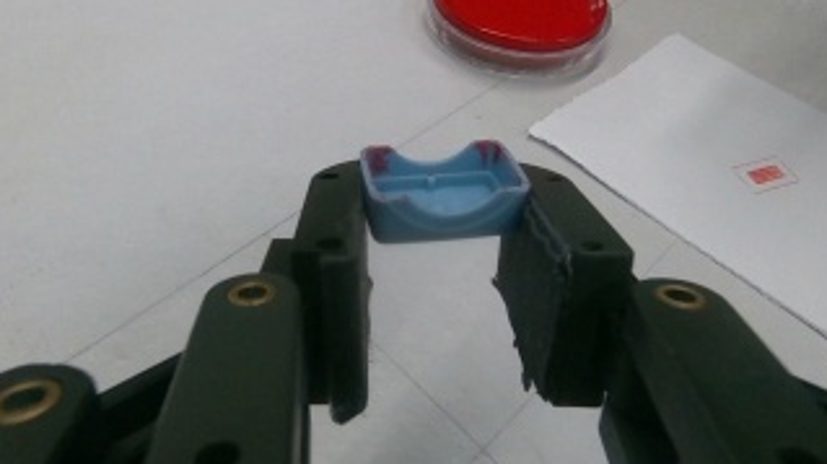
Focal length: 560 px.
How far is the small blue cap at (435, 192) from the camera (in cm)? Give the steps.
Real size ≈ 2.3 cm
Edge pixels: (365, 197), (528, 186)
Apparent size = sqrt((528 - 365)^2 + (197 - 186)^2) = 163 px
Depth = focal length * real size / apparent size = 560 * 2.3 / 163 = 7.9 cm
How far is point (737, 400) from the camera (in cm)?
4.9
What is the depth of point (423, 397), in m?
0.15
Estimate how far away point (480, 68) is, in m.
0.23
